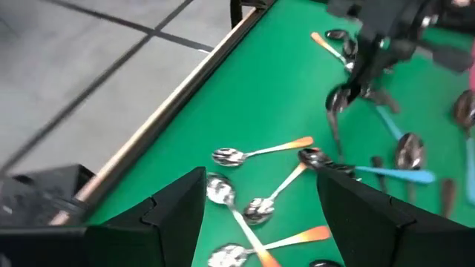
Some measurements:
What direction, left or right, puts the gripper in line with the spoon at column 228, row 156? Left.
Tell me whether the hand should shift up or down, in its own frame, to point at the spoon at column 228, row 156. Down.
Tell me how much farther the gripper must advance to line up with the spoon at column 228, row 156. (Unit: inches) Roughly 10.0 inches.
